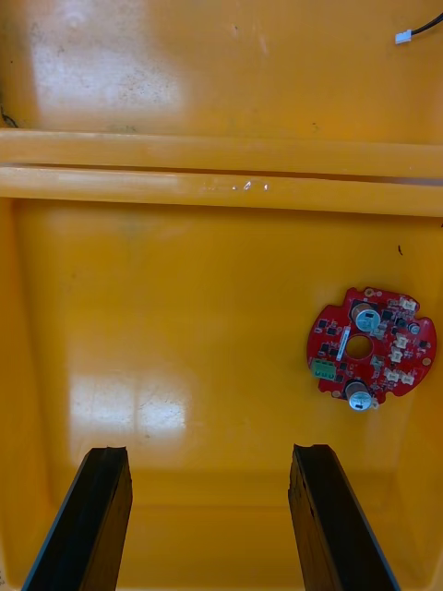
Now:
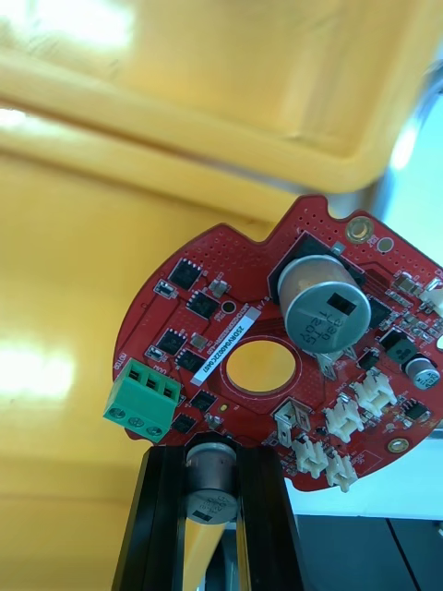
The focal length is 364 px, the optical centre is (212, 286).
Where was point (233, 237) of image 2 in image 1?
moved
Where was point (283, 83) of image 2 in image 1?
out of view
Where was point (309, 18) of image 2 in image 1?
out of view
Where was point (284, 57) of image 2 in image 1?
out of view
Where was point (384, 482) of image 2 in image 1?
out of view
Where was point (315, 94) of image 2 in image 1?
out of view
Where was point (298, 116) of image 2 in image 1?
out of view
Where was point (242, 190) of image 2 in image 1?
out of view
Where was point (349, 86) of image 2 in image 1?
out of view
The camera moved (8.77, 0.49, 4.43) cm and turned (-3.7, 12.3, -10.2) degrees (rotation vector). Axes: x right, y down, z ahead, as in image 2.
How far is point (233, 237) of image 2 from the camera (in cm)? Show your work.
Match in image 1: it moved, so can't triangulate
Depth ≈ 9.1 cm
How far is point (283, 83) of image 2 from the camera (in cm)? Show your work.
Match in image 1: out of view, so can't triangulate
Depth ≈ 20.3 cm
